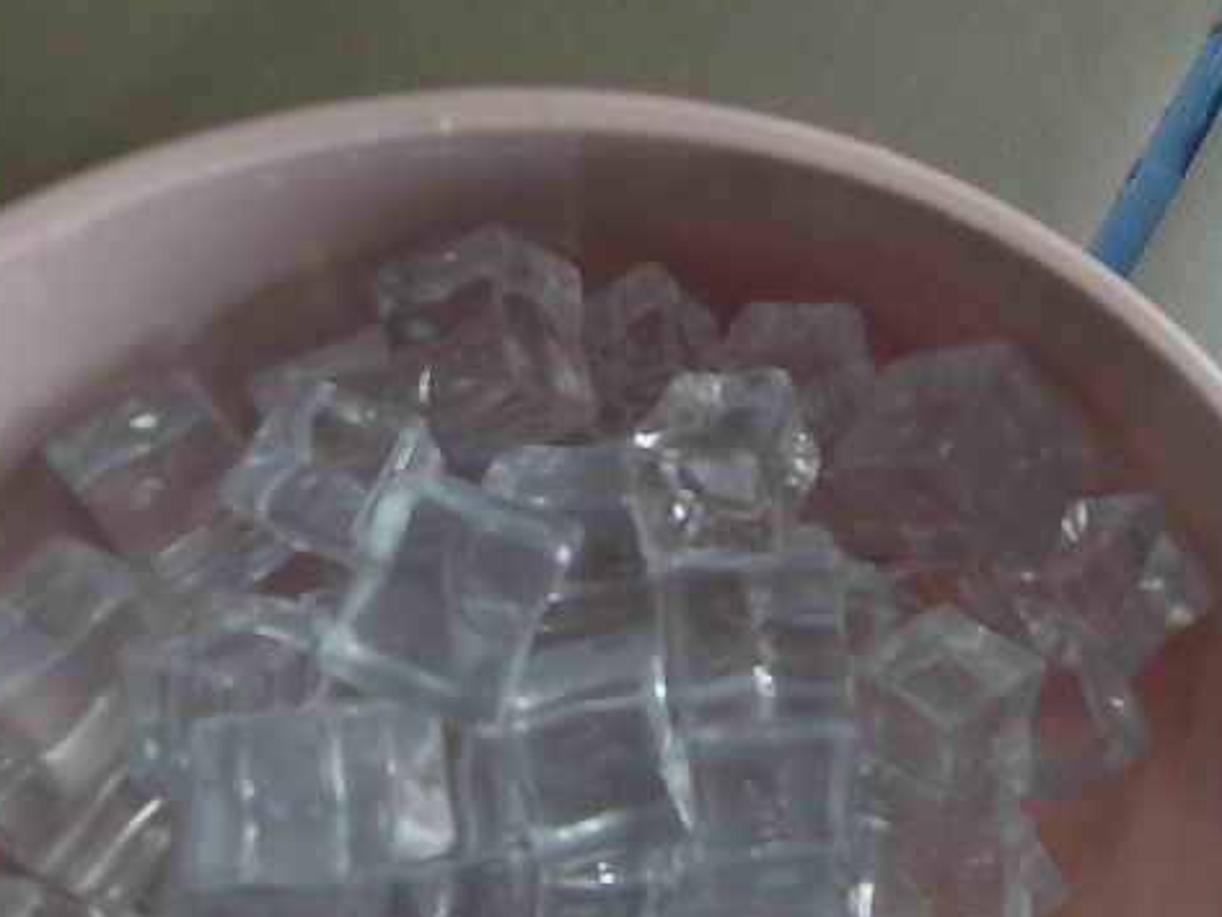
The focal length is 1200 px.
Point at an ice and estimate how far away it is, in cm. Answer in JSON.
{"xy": [459, 568], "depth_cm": 14.3}
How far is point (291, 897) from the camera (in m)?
0.17
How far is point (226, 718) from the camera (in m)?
0.14
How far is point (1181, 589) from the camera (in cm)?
15.7
